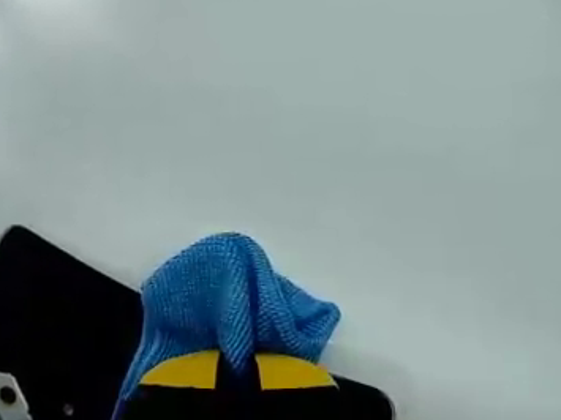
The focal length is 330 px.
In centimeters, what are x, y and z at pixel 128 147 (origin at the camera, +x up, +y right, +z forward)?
(3.6, -8.5, 17.2)

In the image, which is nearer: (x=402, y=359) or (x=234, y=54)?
(x=402, y=359)

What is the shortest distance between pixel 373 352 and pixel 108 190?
15.6 centimetres

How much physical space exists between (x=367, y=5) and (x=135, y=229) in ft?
0.780

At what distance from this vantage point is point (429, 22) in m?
0.219

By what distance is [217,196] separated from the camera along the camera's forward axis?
6.32 inches

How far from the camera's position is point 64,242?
149mm

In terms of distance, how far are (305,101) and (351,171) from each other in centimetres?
5.0

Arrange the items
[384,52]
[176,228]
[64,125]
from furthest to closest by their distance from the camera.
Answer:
[384,52] → [64,125] → [176,228]

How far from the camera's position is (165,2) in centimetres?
23.2

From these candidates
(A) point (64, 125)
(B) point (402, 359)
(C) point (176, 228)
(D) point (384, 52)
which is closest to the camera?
(B) point (402, 359)

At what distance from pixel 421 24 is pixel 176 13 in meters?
0.196

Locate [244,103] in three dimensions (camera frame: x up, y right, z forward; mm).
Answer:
(61, -20, 183)

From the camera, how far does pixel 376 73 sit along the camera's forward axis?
193 mm

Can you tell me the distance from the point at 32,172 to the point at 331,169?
18.3 cm

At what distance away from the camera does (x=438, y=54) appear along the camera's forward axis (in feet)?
0.668

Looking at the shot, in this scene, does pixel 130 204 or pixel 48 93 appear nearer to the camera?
pixel 130 204

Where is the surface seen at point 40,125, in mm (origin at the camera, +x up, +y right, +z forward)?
(60, -166, 182)

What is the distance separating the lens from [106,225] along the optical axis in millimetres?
154

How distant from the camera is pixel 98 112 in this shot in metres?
0.184

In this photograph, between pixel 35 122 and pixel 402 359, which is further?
pixel 35 122

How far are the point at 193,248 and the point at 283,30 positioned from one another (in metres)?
0.170

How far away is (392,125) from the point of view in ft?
0.582
